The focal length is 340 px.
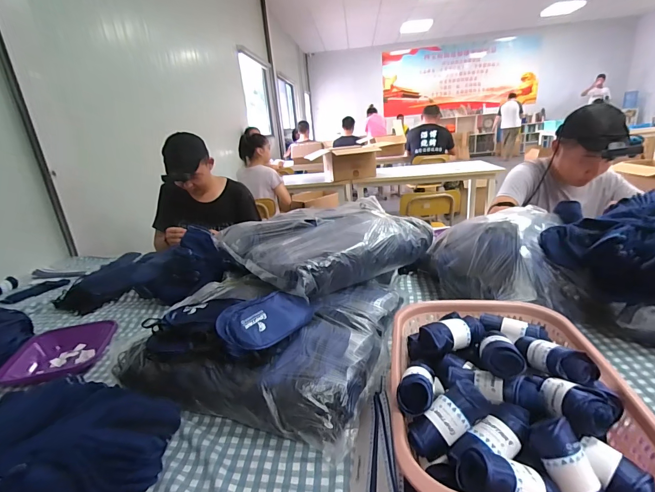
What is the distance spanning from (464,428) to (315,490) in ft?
0.67

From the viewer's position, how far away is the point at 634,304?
25.45 inches

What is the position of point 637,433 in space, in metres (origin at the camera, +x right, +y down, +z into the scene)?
(0.339, 0.205, 0.378)

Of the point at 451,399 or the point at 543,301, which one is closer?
the point at 451,399

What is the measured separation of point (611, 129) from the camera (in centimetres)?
112.7

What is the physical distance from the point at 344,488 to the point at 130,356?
42.0cm

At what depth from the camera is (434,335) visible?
49.2 cm

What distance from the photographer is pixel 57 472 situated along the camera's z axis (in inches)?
15.22

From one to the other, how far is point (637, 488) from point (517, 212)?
0.66 m

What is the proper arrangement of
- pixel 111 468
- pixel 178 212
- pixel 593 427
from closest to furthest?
pixel 593 427 < pixel 111 468 < pixel 178 212

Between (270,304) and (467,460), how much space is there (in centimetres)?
37.4

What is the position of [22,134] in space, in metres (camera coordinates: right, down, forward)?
(-1.093, -0.399, 1.235)

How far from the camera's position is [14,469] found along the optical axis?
1.332ft

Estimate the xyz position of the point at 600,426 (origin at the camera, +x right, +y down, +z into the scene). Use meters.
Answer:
(0.281, 0.186, 0.355)

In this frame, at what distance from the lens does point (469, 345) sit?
512 mm

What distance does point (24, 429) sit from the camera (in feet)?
1.55

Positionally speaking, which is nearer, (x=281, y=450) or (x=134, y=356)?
(x=281, y=450)

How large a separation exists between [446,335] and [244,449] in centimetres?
33.7

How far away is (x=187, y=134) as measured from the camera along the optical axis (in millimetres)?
1437

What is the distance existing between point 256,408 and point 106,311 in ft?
2.19

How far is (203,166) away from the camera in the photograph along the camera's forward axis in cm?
147.5

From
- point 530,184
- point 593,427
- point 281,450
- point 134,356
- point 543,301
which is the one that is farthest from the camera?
point 530,184
